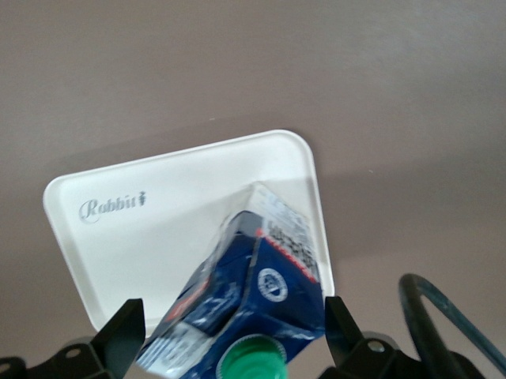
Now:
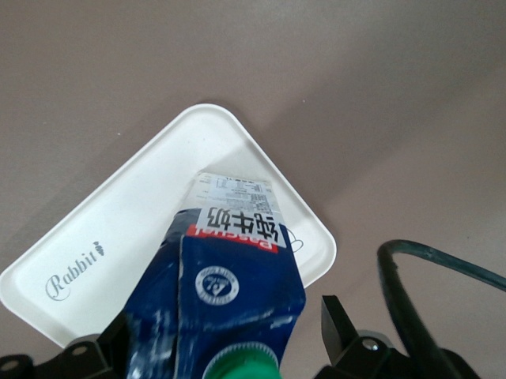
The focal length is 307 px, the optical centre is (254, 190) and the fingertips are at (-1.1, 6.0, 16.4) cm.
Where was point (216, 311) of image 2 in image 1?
[266, 303]
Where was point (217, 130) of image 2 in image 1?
[291, 157]
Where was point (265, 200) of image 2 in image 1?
[304, 234]
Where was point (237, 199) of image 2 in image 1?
[285, 222]
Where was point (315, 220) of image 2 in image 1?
[327, 268]
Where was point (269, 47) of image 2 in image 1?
[367, 116]
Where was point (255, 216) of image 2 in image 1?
[300, 245]
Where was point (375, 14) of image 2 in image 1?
[464, 133]
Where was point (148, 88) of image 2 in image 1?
[255, 97]
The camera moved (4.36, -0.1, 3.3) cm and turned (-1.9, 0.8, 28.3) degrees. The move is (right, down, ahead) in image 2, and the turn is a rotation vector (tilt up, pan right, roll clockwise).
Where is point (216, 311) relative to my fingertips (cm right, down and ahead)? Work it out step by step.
Match in image 1: (266, 303)
Lens distortion: small
With the camera's turn undone = (266, 303) rotated by (1.9, -0.8, -28.3) degrees = (311, 274)
Disparity in x = 311 - 216 = 95 px
Pixels from centre = 311 - 254 = 57 px
Depth = (focal length × move right - pixels from centre × move ahead) / disparity = (307 × 4.36 - 57 × 3.3) / 95 = (1338.52 - 188.1) / 95 = 1150.42 / 95 = 12.1 cm
Right of the camera = (x - centre x) × depth / focal length = (216 - 254) × 12.1 / 307 = -1.5 cm
Down from the camera = (y - centre y) × depth / focal length = (311 - 190) × 12.1 / 307 = 4.8 cm
From the fingertips = (right, down, depth) - fingertips = (-1.5, 4.8, 12.1) - (-1.1, 6.0, 16.4) = (-0.4, -1.2, -4.3) cm
Between the fingers? maybe
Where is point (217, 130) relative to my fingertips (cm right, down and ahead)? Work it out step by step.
Match in image 1: (291, 157)
Lens distortion: small
With the camera's turn undone = (291, 157) rotated by (1.9, -0.8, -28.3) degrees = (264, 134)
Disparity in x = 264 - 217 = 47 px
Pixels from centre = 264 - 254 = 10 px
Depth = (focal length × move right - pixels from centre × move ahead) / disparity = (307 × 4.36 - 10 × 3.3) / 47 = (1338.52 - 33) / 47 = 1305.52 / 47 = 27.8 cm
Right of the camera = (x - centre x) × depth / focal length = (217 - 254) × 27.8 / 307 = -3.4 cm
Down from the camera = (y - centre y) × depth / focal length = (130 - 190) × 27.8 / 307 = -5.4 cm
From the fingertips = (right, down, depth) - fingertips = (-3.4, -5.4, 27.8) - (-1.1, 6.0, 16.4) = (-2.3, -11.4, 11.4) cm
Between the fingers? no
